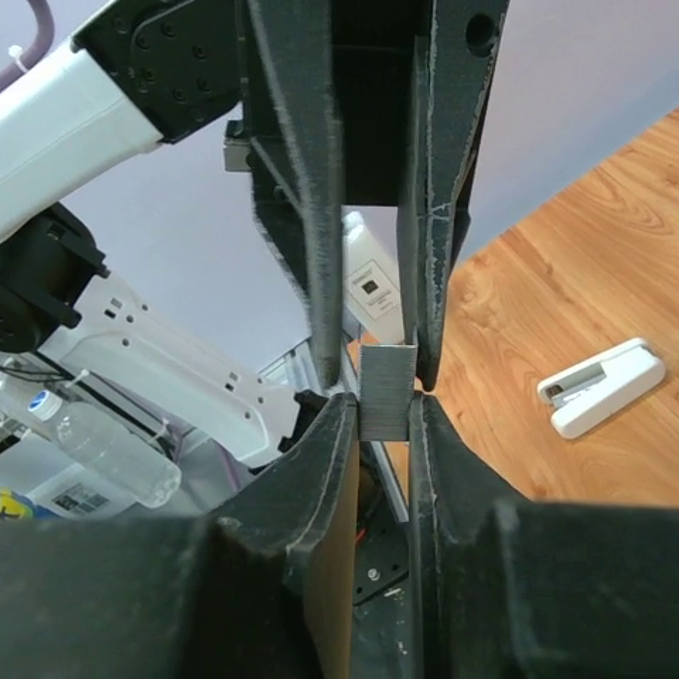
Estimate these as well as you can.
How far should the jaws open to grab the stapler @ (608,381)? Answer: Close to 52 mm.
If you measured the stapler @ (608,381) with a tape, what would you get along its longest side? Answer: Roughly 99 mm.
